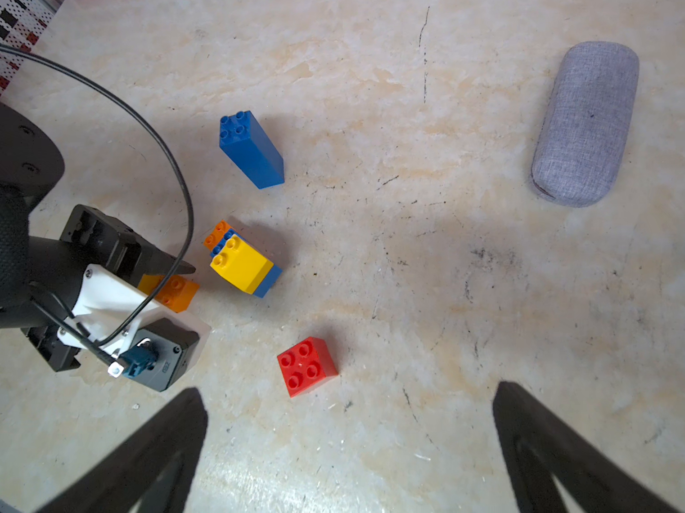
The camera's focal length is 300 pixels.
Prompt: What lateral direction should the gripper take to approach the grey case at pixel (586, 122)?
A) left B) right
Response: B

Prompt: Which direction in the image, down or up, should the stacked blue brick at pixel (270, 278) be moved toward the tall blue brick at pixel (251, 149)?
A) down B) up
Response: B

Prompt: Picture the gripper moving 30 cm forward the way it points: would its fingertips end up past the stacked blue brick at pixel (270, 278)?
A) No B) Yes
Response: B

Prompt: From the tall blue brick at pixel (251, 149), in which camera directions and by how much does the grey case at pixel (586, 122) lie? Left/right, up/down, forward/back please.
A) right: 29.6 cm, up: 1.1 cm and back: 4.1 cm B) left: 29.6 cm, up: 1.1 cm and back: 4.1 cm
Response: A

